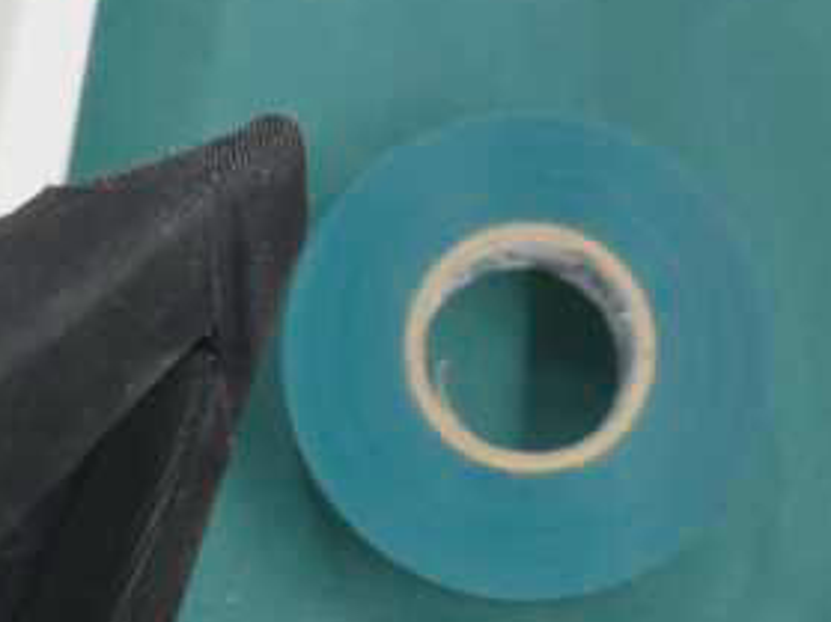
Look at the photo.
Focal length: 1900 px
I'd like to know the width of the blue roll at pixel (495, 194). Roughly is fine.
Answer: Looks like 71 millimeters.
